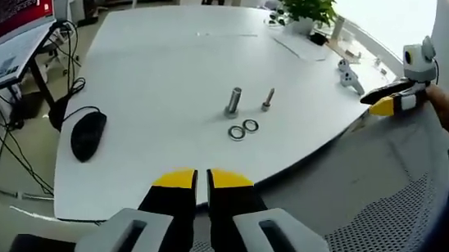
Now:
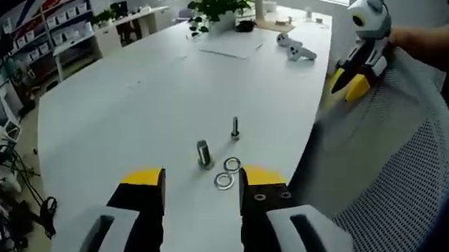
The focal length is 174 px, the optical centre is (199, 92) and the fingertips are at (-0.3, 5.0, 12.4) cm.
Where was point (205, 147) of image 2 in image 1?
[238, 94]
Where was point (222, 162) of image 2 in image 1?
[243, 119]
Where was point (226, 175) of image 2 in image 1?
[241, 130]
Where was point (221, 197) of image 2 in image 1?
[229, 145]
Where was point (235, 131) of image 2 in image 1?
[267, 102]
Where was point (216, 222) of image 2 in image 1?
[215, 159]
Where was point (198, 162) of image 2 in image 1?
[225, 108]
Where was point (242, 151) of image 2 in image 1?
[264, 122]
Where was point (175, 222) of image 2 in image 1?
[177, 144]
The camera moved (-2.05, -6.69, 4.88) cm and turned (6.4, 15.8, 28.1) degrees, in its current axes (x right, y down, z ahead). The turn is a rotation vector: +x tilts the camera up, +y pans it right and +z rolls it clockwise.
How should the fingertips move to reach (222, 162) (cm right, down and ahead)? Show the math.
In image 1: (243, 119)
Lens distortion: too large to triangulate
Depth ≈ 32.3 cm
Right of the camera ≈ 4.6 cm
Down from the camera ≈ 13.9 cm
From the fingertips = (right, down, depth) - fingertips = (4.6, 13.9, 32.3) - (-0.3, 5.0, 12.4) = (4.9, 8.9, 19.9) cm
Would closing now pinch that exact spot? no
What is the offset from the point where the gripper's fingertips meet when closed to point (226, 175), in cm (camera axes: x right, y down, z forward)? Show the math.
In image 1: (241, 130)
Lens distortion: too large to triangulate
Depth ≈ 29.6 cm
Right of the camera ≈ 5.1 cm
Down from the camera ≈ 15.7 cm
From the fingertips = (right, down, depth) - fingertips = (5.1, 15.7, 29.6) - (-0.3, 5.0, 12.4) = (5.4, 10.7, 17.2) cm
Would closing now pinch that exact spot? no
